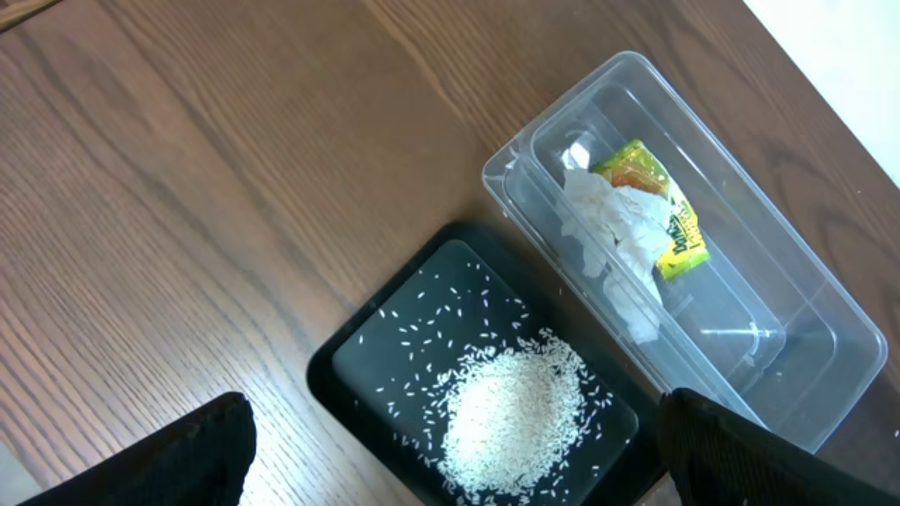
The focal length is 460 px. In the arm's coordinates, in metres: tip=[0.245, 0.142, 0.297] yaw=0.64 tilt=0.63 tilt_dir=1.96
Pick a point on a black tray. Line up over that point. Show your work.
Black tray: at (360, 364)
Where the gripper would land: (386, 345)
Error right in the image ≈ -0.021 m
Error up in the image ≈ -0.017 m
Image right, in the arm's axes = (cos(yaw), sin(yaw)) = (cos(0.64), sin(0.64)) = (0.802, 0.597)
Image up, in the arm's axes = (-sin(yaw), cos(yaw)) = (-0.597, 0.802)
Move = error right × image right + error up × image up = -0.021 × (0.802, 0.597) + (-0.017) × (-0.597, 0.802) = (-0.007, -0.026) m
New position = tip + move = (0.245, 0.142) + (-0.007, -0.026) = (0.238, 0.116) m
Length of the move = √((-0.007)² + (-0.026)²) = 0.027 m
Lined up to begin with (within 0.02 m)? 0.027 ≥ 0.02, so no
